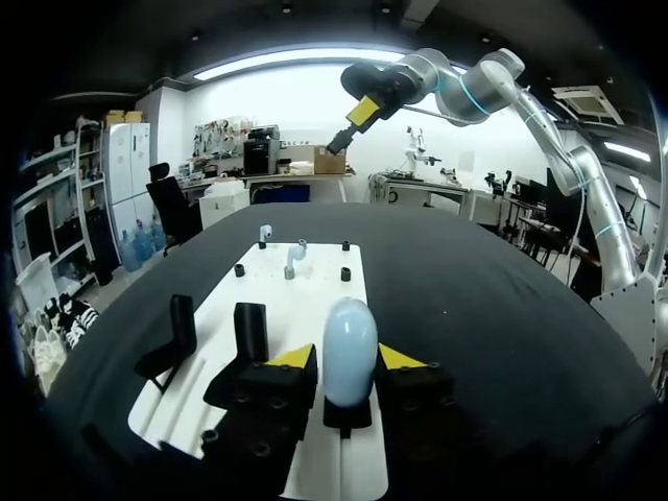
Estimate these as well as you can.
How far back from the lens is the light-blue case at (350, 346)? 0.3 ft.
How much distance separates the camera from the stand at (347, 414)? 0.3 ft.
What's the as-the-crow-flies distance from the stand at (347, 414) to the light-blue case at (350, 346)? 0.1 ft.
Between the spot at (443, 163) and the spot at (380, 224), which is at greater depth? The spot at (443, 163).
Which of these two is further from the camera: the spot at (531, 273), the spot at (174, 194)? The spot at (174, 194).
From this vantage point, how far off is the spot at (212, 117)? 7.9 ft.
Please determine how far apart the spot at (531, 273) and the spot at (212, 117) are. 13.1 ft.
